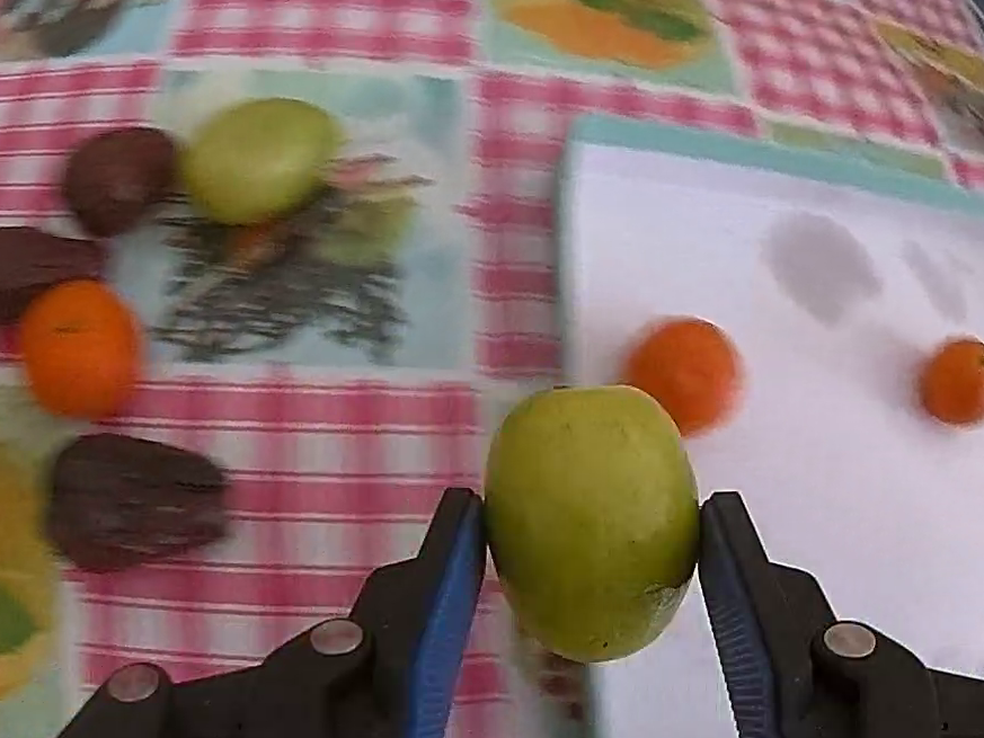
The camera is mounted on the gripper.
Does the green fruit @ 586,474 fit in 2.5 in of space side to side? Yes
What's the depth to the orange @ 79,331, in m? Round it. Around 0.14 m
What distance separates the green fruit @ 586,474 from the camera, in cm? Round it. Around 10 cm
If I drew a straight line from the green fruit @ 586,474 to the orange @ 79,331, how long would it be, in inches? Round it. Around 5 in
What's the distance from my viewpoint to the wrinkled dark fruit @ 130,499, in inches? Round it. Around 5 in
